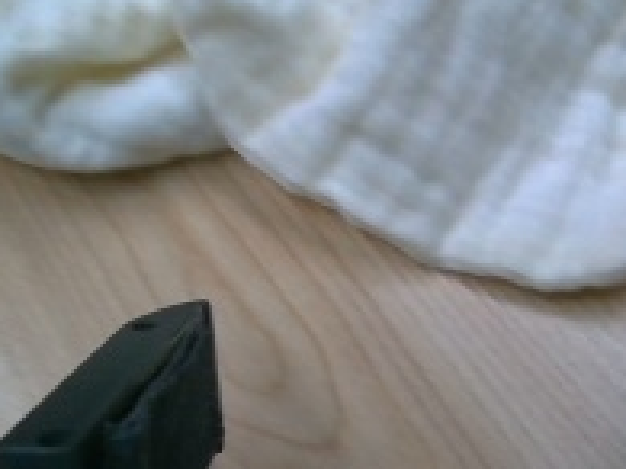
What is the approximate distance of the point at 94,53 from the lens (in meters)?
0.143

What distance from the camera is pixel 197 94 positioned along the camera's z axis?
140 millimetres

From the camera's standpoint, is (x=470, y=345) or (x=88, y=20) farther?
(x=88, y=20)

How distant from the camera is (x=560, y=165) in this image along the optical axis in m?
0.124

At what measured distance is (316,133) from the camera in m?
0.129

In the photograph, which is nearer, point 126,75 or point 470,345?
point 470,345

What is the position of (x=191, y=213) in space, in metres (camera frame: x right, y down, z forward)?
(-0.023, -0.004, 0.140)

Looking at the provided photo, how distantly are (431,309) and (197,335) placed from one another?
0.152ft

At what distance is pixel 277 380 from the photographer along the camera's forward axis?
11.7 centimetres

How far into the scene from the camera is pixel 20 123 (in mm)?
147

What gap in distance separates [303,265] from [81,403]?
6.4cm

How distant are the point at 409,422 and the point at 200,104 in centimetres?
7.3

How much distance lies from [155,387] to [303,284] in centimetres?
5.4

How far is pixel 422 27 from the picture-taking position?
0.412ft

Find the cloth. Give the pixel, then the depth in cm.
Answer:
[380, 81], 12.7 cm

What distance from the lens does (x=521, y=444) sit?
10.3 centimetres

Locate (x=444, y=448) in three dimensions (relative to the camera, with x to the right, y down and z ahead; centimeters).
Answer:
(2.1, 3.3, 10.5)
